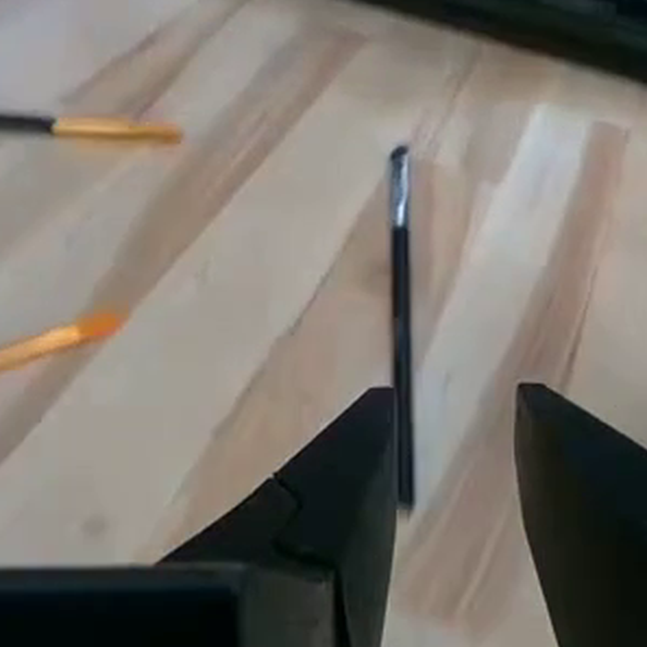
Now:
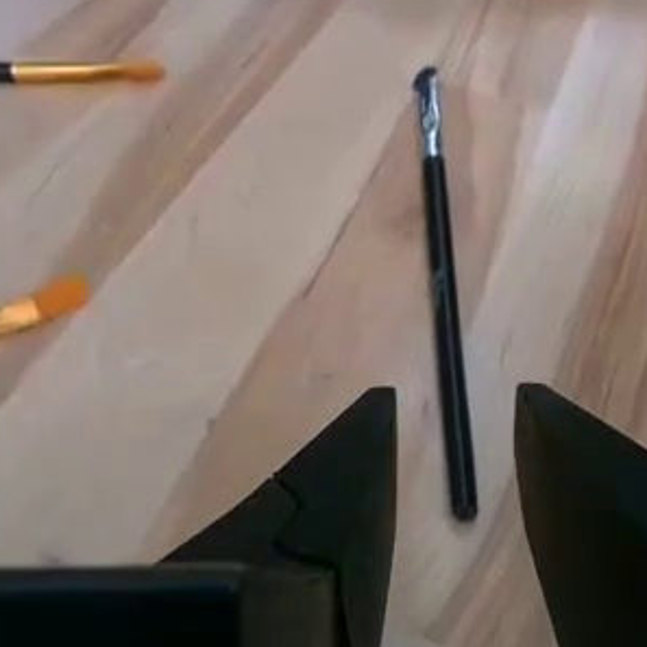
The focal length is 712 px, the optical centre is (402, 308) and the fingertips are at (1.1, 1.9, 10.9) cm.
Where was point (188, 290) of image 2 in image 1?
[199, 323]
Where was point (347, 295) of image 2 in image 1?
[325, 334]
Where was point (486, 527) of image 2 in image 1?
[422, 516]
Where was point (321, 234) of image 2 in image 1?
[307, 282]
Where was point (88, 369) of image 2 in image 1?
[120, 382]
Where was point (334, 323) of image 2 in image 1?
[314, 357]
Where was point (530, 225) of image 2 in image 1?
[474, 285]
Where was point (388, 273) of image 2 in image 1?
[358, 318]
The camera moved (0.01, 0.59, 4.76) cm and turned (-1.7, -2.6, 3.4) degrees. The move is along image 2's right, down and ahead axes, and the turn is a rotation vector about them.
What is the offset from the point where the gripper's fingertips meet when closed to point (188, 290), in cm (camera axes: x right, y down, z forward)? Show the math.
In image 1: (199, 323)
Lens distortion: small
Without the rotation = (199, 323) rotated by (1.7, 2.6, -3.4) degrees = (234, 313)
Parallax in x = 234 - 188 = 46 px
Pixels from centre = 234 - 402 = -168 px
Depth = (focal length × move right - pixels from centre × move ahead) / parallax = (712 × 0.01 - (-168) × 4.76) / 46 = (7.12 - (-799.68)) / 46 = 806.8 / 46 = 17.5 cm
Right of the camera = (x - centre x) × depth / focal length = (188 - 402) × 17.5 / 712 = -5.3 cm
Down from the camera = (y - centre y) × depth / focal length = (290 - 308) × 17.5 / 712 = -0.4 cm
From the fingertips = (right, down, depth) - fingertips = (-5.3, -0.4, 17.5) - (1.1, 1.9, 10.9) = (-6.4, -2.3, 6.6) cm
Is that point where the fingertips would close? no
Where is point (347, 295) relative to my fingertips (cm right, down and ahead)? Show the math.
In image 1: (325, 334)
Lens distortion: small
Without the rotation = (325, 334) rotated by (1.7, 2.6, -3.4) degrees = (359, 316)
Parallax in y = 316 - 295 = 21 px
Pixels from centre = 316 - 308 = 8 px
Depth = (focal length × move down - pixels from centre × move ahead) / parallax = (712 × 0.59 - 8 × 4.76) / 21 = (420.08 - 38.08) / 21 = 382 / 21 = 18.2 cm
Right of the camera = (x - centre x) × depth / focal length = (347 - 402) × 18.2 / 712 = -1.4 cm
Down from the camera = (y - centre y) × depth / focal length = (295 - 308) × 18.2 / 712 = -0.3 cm
From the fingertips = (right, down, depth) - fingertips = (-1.4, -0.3, 18.2) - (1.1, 1.9, 10.9) = (-2.5, -2.2, 7.3) cm
Is that point where the fingertips would close? no
